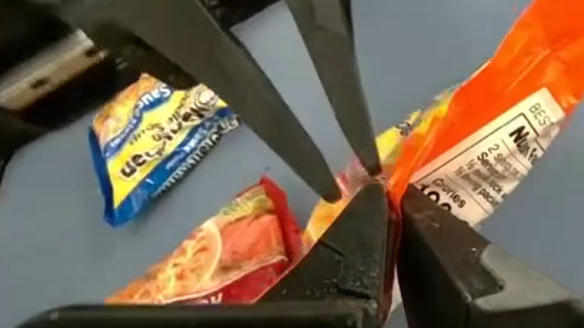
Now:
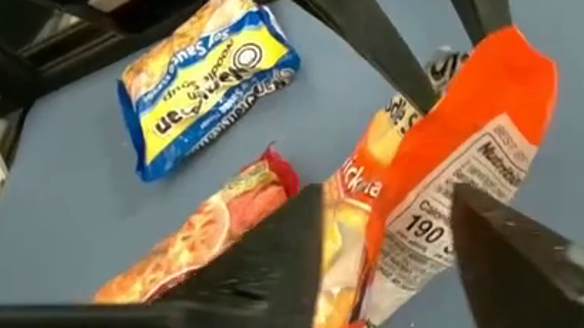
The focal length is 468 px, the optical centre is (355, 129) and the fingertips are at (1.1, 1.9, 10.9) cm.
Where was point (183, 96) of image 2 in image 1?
[148, 139]
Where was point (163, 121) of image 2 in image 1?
[128, 164]
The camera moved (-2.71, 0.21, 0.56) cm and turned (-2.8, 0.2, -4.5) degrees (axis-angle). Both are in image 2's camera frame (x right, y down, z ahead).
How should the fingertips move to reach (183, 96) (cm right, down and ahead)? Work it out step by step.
Match in image 1: (148, 139)
Lens distortion: small
Without the rotation = (148, 139) rotated by (2.8, -0.2, 4.5) degrees = (147, 100)
Shift in x = 147 - 183 = -36 px
Pixels from centre = 147 - 355 = -208 px
Depth = (focal length * move right - pixels from centre * move ahead) / shift = (468 * (-2.71) - (-208) * 0.56) / (-36) = (-1268.28 - (-116.48)) / (-36) = -1151.8 / (-36) = 32.0 cm
Right of the camera = (x - centre x) * depth / focal length = (183 - 355) * 32.0 / 468 = -11.8 cm
Down from the camera = (y - centre y) * depth / focal length = (96 - 129) * 32.0 / 468 = -2.3 cm
Offset = (right, down, depth) - fingertips = (-11.8, -2.3, 32.0) - (1.1, 1.9, 10.9) = (-12.9, -4.2, 21.1) cm
If I closed now, would that point be between the fingertips? no
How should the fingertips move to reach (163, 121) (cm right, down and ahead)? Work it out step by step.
Match in image 1: (128, 164)
Lens distortion: small
Without the rotation = (128, 164) rotated by (2.8, -0.2, 4.5) degrees = (125, 123)
Shift in x = 125 - 163 = -38 px
Pixels from centre = 125 - 355 = -230 px
Depth = (focal length * move right - pixels from centre * move ahead) / shift = (468 * (-2.71) - (-230) * 0.56) / (-38) = (-1268.28 - (-128.8)) / (-38) = -1139.48 / (-38) = 30.0 cm
Right of the camera = (x - centre x) * depth / focal length = (163 - 355) * 30.0 / 468 = -12.3 cm
Down from the camera = (y - centre y) * depth / focal length = (121 - 129) * 30.0 / 468 = -0.5 cm
Offset = (right, down, depth) - fingertips = (-12.3, -0.5, 30.0) - (1.1, 1.9, 10.9) = (-13.4, -2.4, 19.1) cm
If I closed now, would that point be between the fingertips? no
